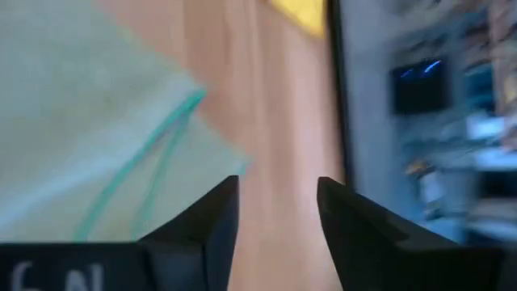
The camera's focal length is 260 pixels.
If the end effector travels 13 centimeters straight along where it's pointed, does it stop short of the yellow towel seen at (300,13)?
Yes
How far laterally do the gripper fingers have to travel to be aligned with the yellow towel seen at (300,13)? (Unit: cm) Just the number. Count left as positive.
-4.2
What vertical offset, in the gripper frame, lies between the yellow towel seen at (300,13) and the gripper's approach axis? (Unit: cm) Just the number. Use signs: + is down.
-9.6
